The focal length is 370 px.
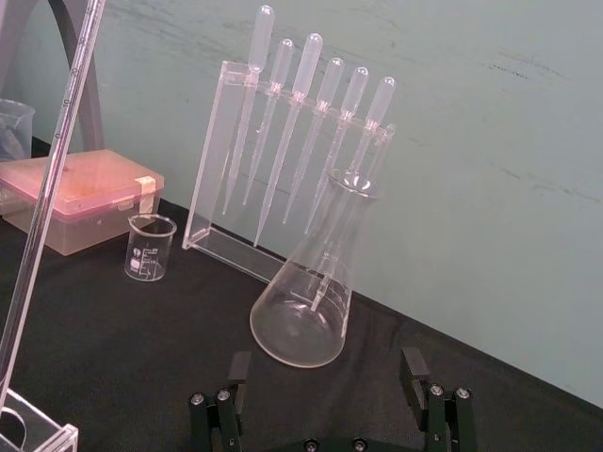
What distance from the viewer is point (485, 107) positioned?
54.0 cm

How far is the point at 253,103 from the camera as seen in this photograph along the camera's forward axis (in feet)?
1.22

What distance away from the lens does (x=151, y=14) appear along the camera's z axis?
0.67 metres

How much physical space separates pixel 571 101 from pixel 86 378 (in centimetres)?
63.2

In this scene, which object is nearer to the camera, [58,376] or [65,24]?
[58,376]

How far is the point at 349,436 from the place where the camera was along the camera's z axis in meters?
0.26

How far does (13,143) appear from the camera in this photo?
15.79 inches

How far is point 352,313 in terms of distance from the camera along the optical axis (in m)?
0.39

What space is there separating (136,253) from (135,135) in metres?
0.55

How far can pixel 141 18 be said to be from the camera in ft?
2.24

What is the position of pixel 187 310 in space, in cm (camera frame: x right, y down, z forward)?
(-9.9, 6.6, 31.4)

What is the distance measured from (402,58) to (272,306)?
450mm

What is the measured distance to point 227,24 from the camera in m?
0.63

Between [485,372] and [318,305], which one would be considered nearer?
[318,305]

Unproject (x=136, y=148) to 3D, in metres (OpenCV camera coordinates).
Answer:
(-0.359, -0.178, 0.783)

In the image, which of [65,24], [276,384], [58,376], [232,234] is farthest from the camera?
[232,234]

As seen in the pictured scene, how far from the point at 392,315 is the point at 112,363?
0.27 m
